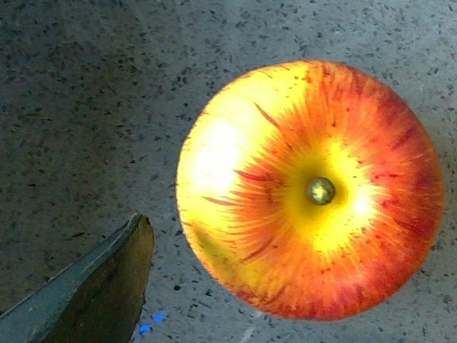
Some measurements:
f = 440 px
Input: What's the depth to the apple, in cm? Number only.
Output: 10.6
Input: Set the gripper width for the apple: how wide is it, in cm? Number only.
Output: 6.7
